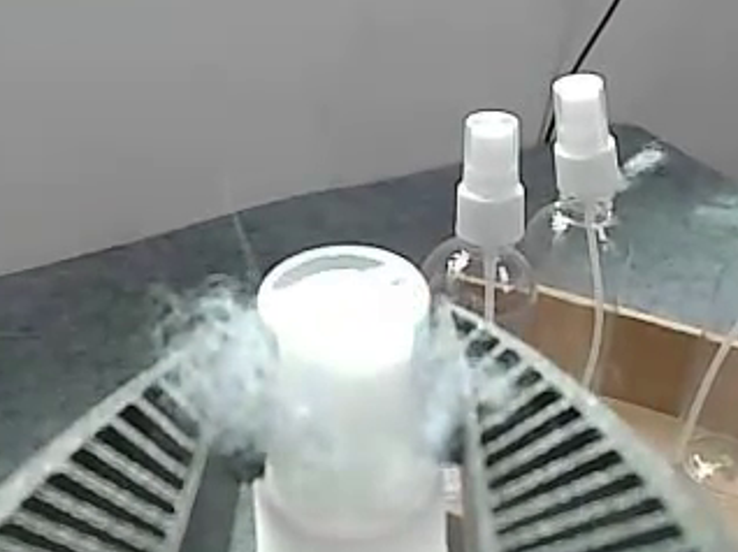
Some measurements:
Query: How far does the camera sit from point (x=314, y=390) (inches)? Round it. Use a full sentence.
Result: From where the picture was taken, point (x=314, y=390) is about 5 in away.
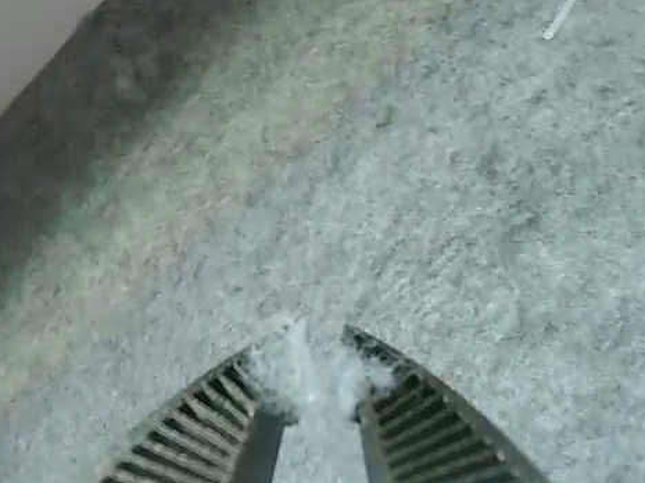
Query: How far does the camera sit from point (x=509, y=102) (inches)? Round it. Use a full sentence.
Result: From where the picture was taken, point (x=509, y=102) is about 10 in away.
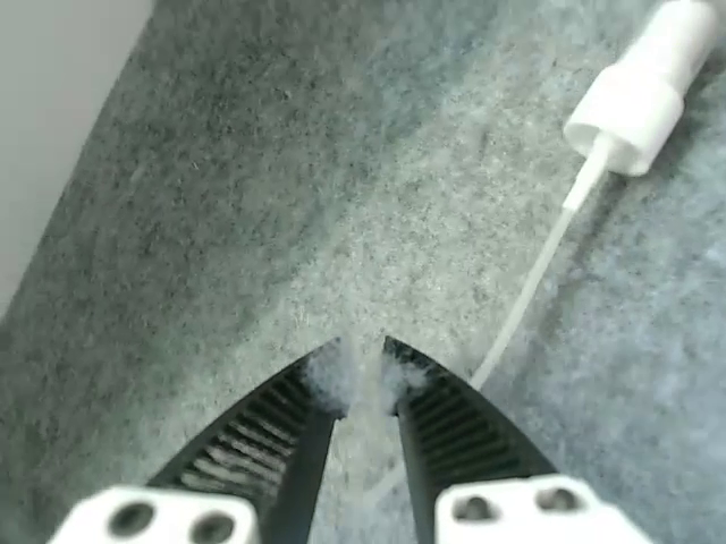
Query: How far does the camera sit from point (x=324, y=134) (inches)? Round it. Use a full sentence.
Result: From where the picture was taken, point (x=324, y=134) is about 7 in away.
